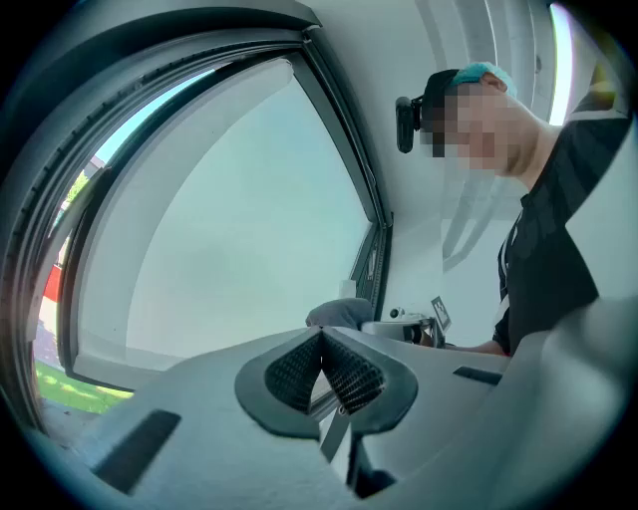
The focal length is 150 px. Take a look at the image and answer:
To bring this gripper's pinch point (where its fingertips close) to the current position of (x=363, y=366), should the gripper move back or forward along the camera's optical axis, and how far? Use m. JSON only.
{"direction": "back", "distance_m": 0.046}

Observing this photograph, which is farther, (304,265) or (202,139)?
(304,265)

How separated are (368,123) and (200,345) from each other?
738mm

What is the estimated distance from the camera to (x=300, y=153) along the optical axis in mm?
354

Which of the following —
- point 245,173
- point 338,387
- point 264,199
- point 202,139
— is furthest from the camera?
point 264,199

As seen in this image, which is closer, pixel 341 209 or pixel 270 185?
pixel 270 185

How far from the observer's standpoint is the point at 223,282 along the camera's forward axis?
26.6cm

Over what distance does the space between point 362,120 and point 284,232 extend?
42.1 centimetres

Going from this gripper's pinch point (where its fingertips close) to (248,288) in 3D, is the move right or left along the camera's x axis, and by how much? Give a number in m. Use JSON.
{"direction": "left", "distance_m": 0.164}

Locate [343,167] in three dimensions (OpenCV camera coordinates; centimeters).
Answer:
(9.2, -32.2, 51.7)

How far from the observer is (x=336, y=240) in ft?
1.85

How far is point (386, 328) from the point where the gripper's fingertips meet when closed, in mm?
104

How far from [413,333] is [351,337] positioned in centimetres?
15.7

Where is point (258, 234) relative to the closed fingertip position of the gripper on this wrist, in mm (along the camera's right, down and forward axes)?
(-138, -94, 202)

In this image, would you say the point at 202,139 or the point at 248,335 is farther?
the point at 248,335

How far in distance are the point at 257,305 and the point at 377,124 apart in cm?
64.0

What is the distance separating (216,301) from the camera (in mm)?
257

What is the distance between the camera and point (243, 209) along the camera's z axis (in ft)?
0.90

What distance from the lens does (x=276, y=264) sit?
0.36 m

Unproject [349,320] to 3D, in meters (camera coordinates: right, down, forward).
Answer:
(0.035, 0.078, 0.165)

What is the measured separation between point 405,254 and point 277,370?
0.77 metres

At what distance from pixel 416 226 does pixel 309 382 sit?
2.751ft

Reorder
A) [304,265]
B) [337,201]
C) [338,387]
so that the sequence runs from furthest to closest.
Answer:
[337,201] > [304,265] > [338,387]

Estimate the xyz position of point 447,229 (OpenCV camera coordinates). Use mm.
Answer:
(634, -118, 609)

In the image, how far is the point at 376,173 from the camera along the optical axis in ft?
1.74

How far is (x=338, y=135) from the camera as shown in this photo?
408mm

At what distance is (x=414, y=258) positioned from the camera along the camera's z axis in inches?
25.85
